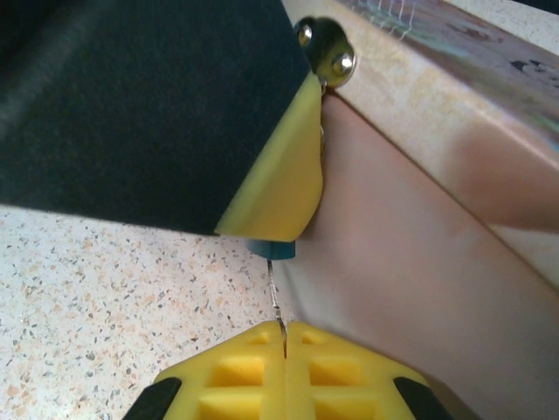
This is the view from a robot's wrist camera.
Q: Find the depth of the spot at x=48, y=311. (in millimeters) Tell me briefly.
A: The camera is 173 millimeters from the spot at x=48, y=311.
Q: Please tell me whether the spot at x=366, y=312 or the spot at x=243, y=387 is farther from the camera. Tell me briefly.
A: The spot at x=366, y=312 is the more distant one.
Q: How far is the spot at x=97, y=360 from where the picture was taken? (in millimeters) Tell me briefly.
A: Roughly 160 millimeters.
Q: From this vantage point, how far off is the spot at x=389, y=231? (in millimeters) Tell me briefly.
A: The depth is 73 millimeters.
